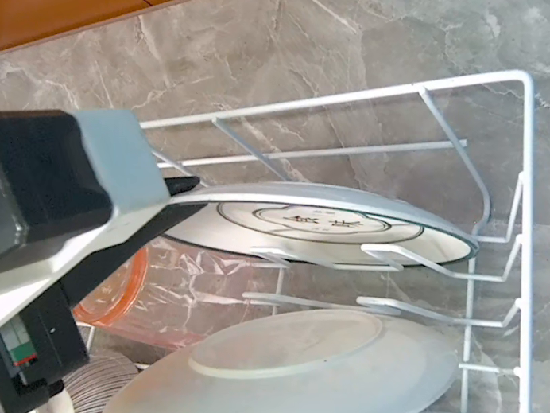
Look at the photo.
1. From the camera, how far is point x=458, y=171?
14.2 inches.
2. In this image, which is closer: point x=546, y=276 or point x=381, y=75?
Point x=546, y=276.
3. Say the depth of point x=174, y=16.
24.3 inches.
4. I'm wondering how far point x=101, y=205 is from point x=546, y=276.
10.2 inches.
5. how far away is point x=61, y=151 from the camera in this shot
6.0 inches.
6. Distance between point x=61, y=151 and point x=350, y=40 please
13.6 inches.
7. Now determine: point x=350, y=40 or point x=101, y=205, which is farther from the camera?
Point x=350, y=40.
